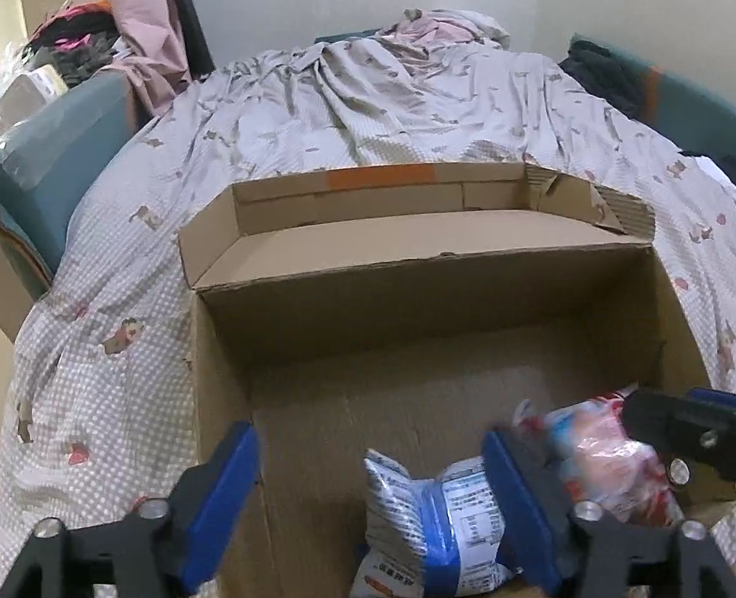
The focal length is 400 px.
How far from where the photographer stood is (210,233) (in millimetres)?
231

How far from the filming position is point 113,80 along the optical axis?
51.8 cm

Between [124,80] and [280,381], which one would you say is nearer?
[280,381]

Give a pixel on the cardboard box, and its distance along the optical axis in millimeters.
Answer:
(419, 303), 223 millimeters

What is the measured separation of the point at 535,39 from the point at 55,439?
1993 millimetres

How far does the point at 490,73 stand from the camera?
3.064 feet

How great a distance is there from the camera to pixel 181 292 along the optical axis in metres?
0.354

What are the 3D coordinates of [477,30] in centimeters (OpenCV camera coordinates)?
(40.1, -101.3, 119.0)

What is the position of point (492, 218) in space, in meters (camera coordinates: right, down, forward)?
(0.099, -0.065, 0.301)

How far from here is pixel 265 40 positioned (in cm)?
116.1

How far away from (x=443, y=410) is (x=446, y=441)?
2.1 centimetres

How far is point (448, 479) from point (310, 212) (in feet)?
0.812

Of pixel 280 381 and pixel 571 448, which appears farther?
pixel 280 381

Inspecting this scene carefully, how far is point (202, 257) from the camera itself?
0.664 ft

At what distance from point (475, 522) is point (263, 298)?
15.2cm

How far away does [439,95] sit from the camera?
0.856 metres

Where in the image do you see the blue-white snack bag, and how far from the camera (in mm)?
(432, 534), 165 mm

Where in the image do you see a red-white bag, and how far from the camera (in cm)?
[605, 464], 17.1 cm

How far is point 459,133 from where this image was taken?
611 mm

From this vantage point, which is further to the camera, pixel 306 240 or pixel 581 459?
pixel 306 240
